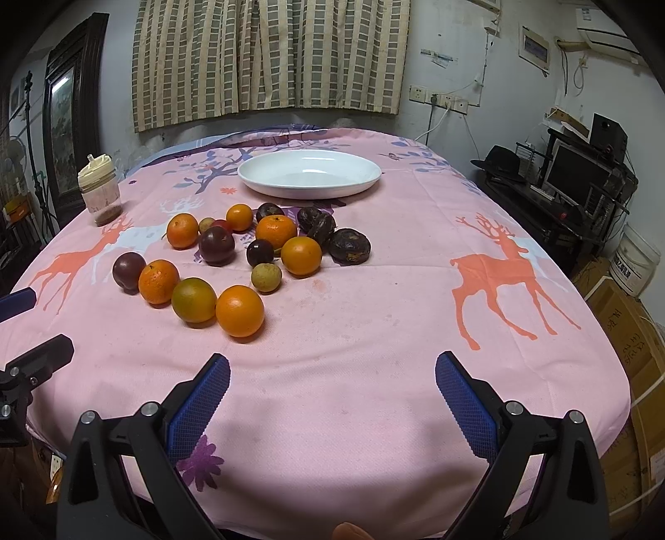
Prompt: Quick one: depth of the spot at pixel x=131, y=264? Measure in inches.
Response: 7.9 in

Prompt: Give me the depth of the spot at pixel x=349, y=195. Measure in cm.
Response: 39.2 cm

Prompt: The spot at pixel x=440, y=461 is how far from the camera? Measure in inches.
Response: 4.5 in

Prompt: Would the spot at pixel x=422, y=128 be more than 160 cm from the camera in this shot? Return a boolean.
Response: false

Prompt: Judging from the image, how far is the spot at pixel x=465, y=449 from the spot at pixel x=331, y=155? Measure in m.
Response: 0.556 m

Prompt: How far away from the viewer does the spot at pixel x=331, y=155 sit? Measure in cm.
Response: 51.2 cm

